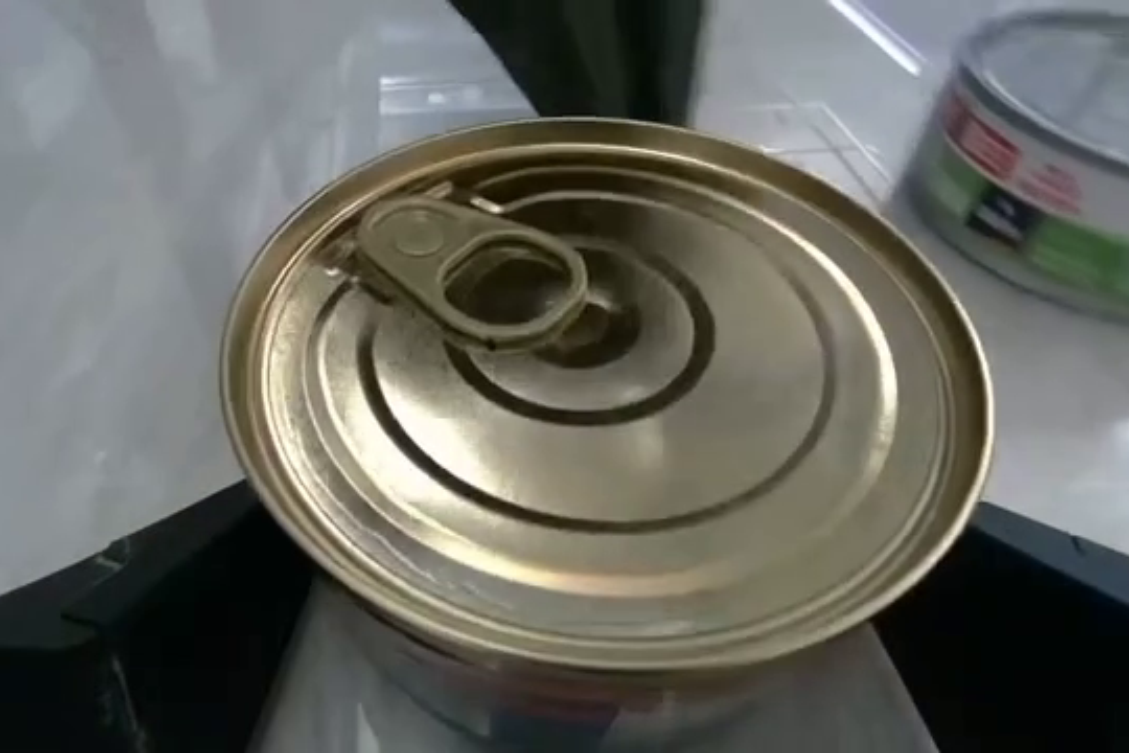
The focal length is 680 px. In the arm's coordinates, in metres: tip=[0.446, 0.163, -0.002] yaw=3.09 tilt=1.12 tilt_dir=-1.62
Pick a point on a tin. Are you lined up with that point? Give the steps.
Tin: pixel (611, 408)
Spot straight below the gripper: (592, 491)
Error right in the picture ≈ 0.000 m
Error up in the picture ≈ -0.011 m (measured in the arm's xy plane; from this camera angle, the point appears above the landing spot)
Picture right, in the arm's axes = (cos(yaw), sin(yaw)) = (cos(3.09), sin(3.09)) = (-0.999, 0.052)
Picture up, in the arm's axes = (-sin(yaw), cos(yaw)) = (-0.052, -0.999)
Move = error right × picture right + error up × picture up = 0.000 × (-0.999, 0.052) + (-0.011) × (-0.052, -0.999) = (0.001, 0.011) m
New position = tip + move = (0.446, 0.163) + (0.001, 0.011) = (0.447, 0.174) m
Length of the move = √(0.001² + 0.011²) = 0.011 m
Lined up (within 0.02 m)? 0.011 < 0.02, so yes
